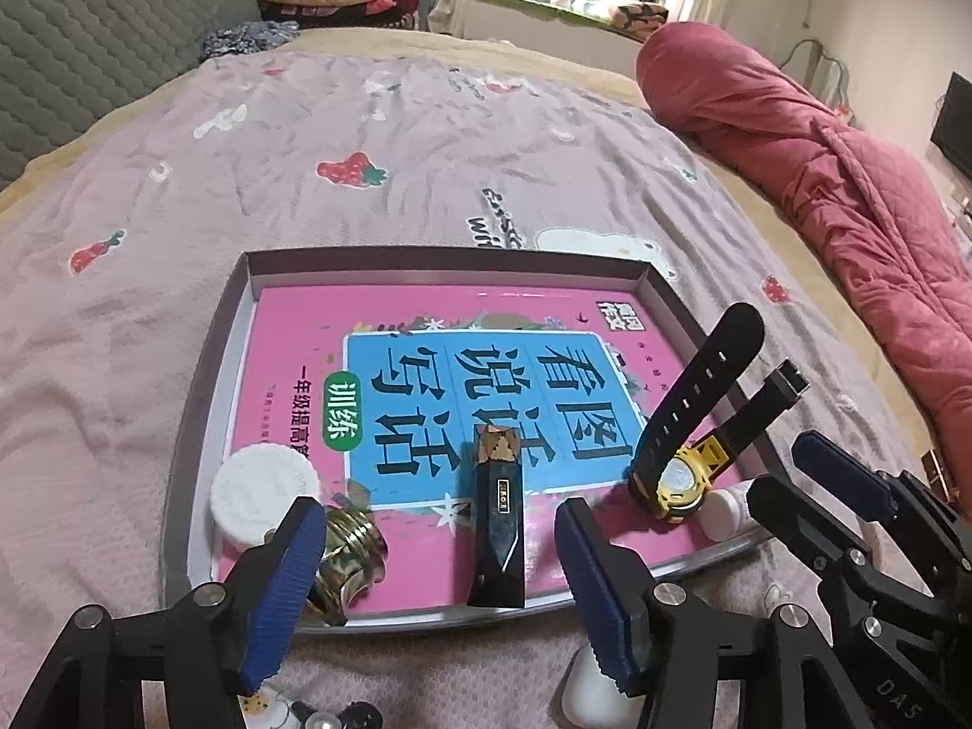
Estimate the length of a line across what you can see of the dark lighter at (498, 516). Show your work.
Actual size ≈ 1.9 cm
Edges: (476, 516), (522, 516)
Apparent size = 522 − 476 = 46 px
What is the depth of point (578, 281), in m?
0.324
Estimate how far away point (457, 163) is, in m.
0.449
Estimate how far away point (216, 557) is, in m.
0.165
